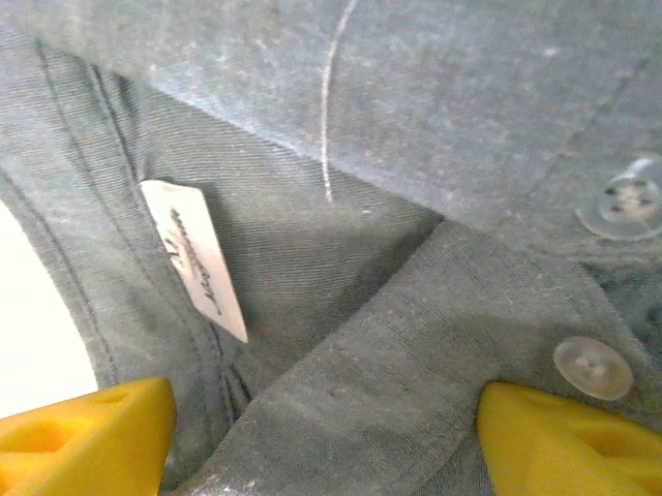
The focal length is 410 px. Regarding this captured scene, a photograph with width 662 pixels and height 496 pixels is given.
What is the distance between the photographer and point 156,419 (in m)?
0.085

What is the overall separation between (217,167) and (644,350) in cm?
8.8

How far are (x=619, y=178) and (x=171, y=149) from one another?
0.283 ft

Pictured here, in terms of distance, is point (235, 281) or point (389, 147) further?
point (235, 281)

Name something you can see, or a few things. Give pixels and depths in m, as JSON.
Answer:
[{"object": "white label", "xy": [194, 253], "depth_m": 0.105}, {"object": "collar", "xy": [414, 342], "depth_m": 0.080}]

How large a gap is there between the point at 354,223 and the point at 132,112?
0.203 feet

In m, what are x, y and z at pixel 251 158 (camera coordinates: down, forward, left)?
(-0.020, 0.087, 0.015)

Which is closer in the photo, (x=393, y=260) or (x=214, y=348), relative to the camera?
(x=393, y=260)

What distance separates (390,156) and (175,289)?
79 mm

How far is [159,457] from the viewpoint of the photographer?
8.7 cm

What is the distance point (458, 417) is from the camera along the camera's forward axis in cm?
8.4

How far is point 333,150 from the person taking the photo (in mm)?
74

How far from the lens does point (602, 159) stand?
0.056 meters

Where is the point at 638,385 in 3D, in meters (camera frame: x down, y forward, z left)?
(0.023, 0.068, -0.053)

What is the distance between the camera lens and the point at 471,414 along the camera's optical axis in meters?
0.085

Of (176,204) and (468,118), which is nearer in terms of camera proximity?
(468,118)

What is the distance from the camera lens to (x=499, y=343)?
77 millimetres

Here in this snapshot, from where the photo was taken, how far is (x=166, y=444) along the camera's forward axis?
91 millimetres
